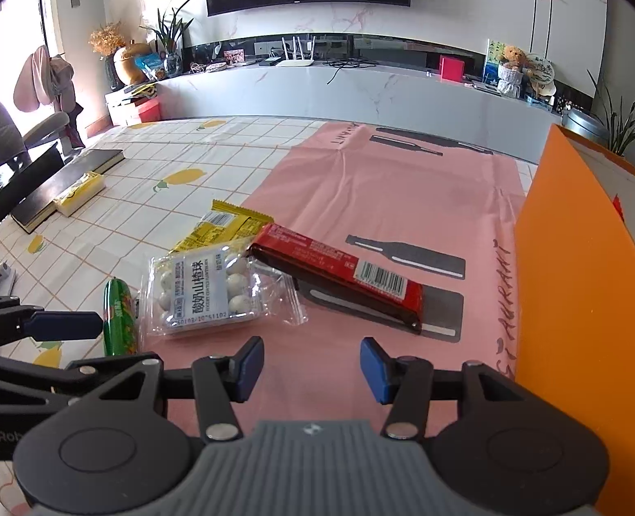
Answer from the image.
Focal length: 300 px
> Range to the ball pack seen at [207, 292] (centimetres)? A rough figure will do.
18
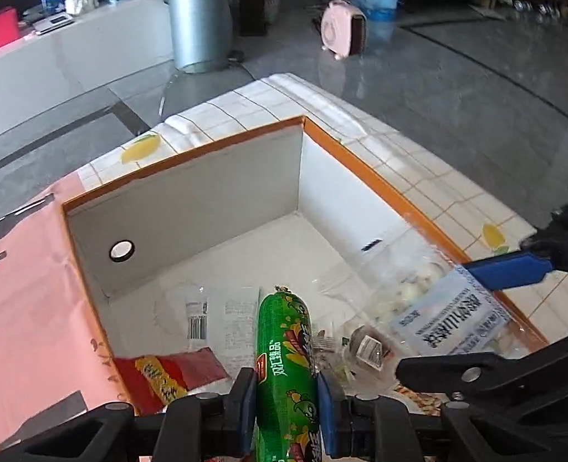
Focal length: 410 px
> Range to the sausage seen at [288, 382] (centimetres)? A rough figure will do.
13
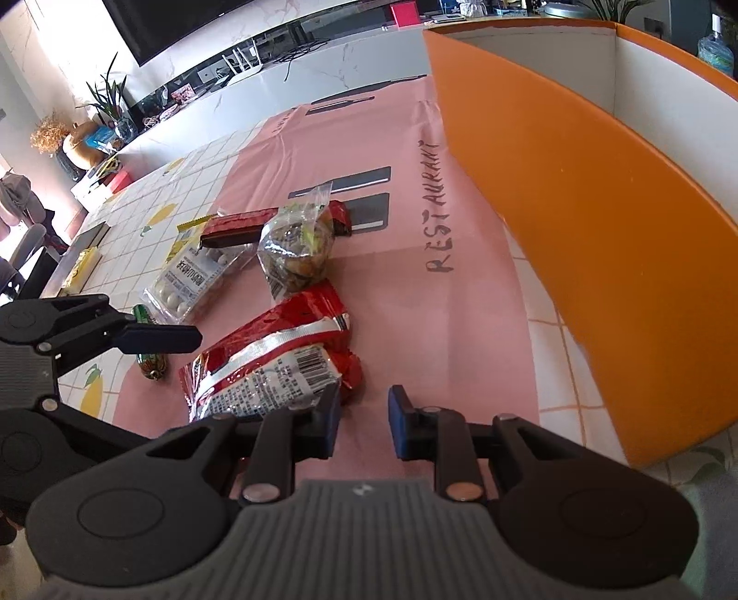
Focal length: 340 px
> Range to the surface at [157, 245] (centimetres)? A rough figure will do.
35
